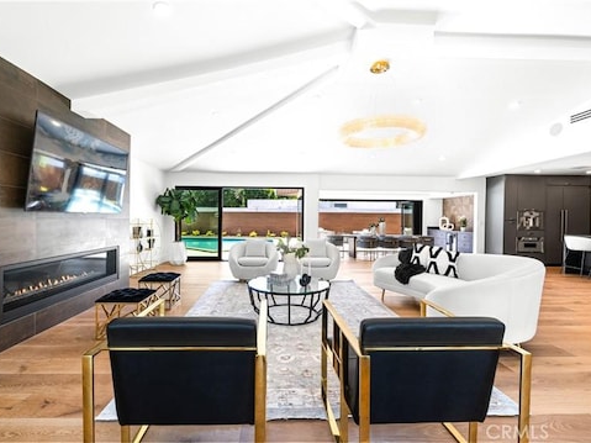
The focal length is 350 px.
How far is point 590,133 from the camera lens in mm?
5761

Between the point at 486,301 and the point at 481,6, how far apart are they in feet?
7.87

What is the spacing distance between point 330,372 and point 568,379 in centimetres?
180

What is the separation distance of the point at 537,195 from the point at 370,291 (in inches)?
238

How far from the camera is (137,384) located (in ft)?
4.96

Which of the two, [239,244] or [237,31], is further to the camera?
[239,244]

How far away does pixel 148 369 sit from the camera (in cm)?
149

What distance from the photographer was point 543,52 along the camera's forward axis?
349cm

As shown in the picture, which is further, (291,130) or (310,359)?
(291,130)

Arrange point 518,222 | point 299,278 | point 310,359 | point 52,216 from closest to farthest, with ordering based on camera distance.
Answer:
point 310,359, point 52,216, point 299,278, point 518,222

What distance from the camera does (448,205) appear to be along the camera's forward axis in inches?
479

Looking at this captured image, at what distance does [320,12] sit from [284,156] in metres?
4.77

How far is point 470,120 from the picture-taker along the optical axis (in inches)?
245

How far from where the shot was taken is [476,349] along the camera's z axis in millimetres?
1540

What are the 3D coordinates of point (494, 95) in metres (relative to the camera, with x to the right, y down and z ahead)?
(2.94, -1.87, 5.35)

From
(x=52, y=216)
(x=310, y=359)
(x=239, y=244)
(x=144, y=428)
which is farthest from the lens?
(x=239, y=244)

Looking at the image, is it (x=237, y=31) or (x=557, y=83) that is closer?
(x=237, y=31)

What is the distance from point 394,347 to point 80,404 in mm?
2062

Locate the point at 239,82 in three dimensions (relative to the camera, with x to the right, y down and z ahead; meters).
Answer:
(-0.65, -1.60, 3.98)

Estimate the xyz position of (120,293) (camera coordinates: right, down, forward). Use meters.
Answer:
(-1.90, 0.77, 3.66)

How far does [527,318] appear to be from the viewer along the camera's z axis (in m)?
3.16

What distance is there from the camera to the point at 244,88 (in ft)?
14.1

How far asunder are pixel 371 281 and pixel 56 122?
5.28 m
